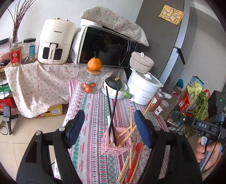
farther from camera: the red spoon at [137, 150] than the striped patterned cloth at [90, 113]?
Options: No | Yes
No
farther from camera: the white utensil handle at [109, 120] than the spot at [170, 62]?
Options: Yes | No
No
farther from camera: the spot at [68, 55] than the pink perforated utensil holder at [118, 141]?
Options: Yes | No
Yes
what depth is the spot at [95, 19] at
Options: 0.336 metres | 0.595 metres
0.336 metres
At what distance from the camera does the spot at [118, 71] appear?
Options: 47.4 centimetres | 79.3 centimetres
79.3 centimetres
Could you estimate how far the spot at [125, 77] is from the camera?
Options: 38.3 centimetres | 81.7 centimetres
81.7 centimetres
